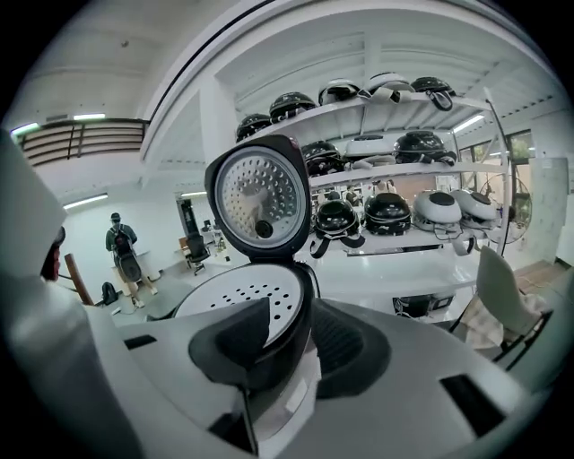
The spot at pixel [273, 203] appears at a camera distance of 0.30 meters.
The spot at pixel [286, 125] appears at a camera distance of 0.74 meters.
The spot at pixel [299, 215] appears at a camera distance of 0.29 meters.
